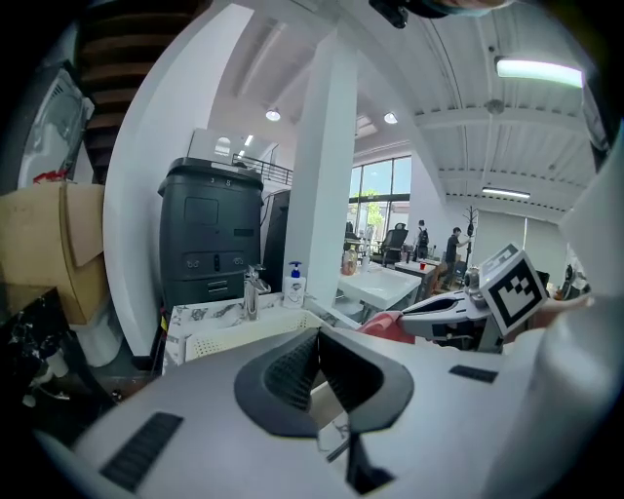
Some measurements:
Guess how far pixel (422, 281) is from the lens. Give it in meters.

1.363

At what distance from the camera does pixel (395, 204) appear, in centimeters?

491.1

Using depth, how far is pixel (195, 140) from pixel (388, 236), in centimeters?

324.0

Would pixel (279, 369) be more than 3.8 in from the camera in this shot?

no

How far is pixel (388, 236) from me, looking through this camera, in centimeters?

253.8

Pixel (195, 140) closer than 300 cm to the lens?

yes

